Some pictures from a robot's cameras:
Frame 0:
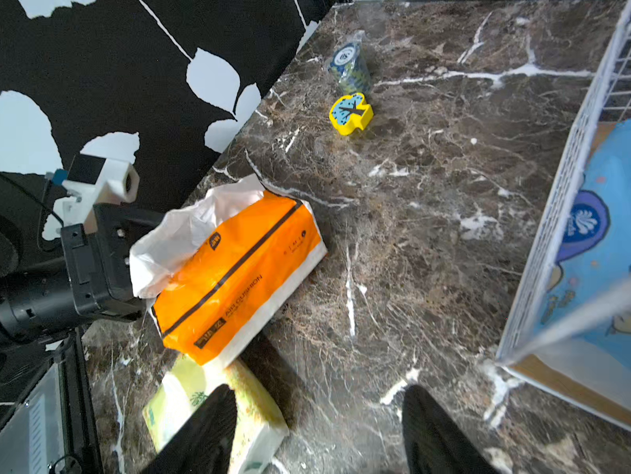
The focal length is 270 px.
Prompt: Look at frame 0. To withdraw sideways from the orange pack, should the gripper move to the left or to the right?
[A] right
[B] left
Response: A

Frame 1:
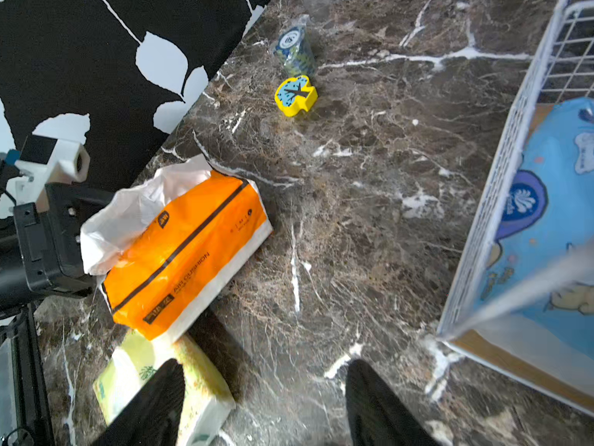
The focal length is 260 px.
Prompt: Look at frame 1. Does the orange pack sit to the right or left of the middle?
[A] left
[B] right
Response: A

